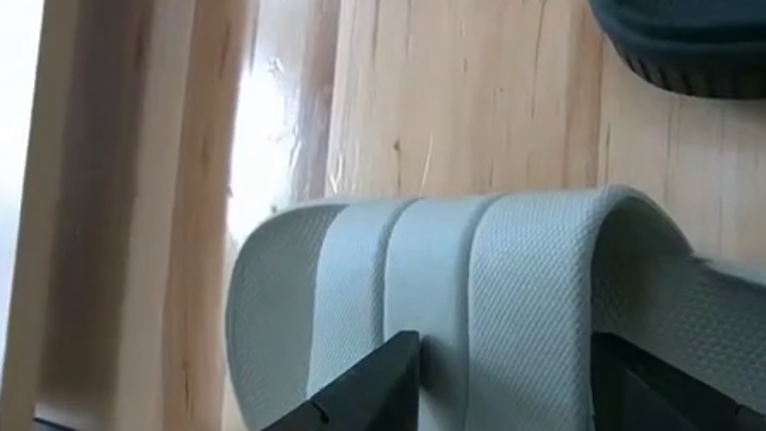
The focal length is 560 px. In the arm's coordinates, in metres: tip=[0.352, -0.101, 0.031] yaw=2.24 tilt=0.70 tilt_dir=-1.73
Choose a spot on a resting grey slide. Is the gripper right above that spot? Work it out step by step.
Resting grey slide: pixel (512, 273)
Where the gripper would land: (515, 361)
Offset right in the picture ≈ 0.005 m
Offset up in the picture ≈ 0.015 m
Picture right, in the arm's axes = (cos(yaw), sin(yaw)) = (cos(2.24), sin(2.24)) = (-0.620, 0.784)
Picture up, in the arm's axes = (-sin(yaw), cos(yaw)) = (-0.784, -0.620)
Move = offset right × picture right + offset up × picture up = 0.005 × (-0.620, 0.784) + 0.015 × (-0.784, -0.620) = (-0.015, -0.005) m
New position = tip + move = (0.352, -0.101) + (-0.015, -0.005) = (0.337, -0.106) m
Distance to move = √((-0.015)² + (-0.005)²) = 0.016 m
Lined up (within 0.02 m)? 0.016 < 0.02, so yes
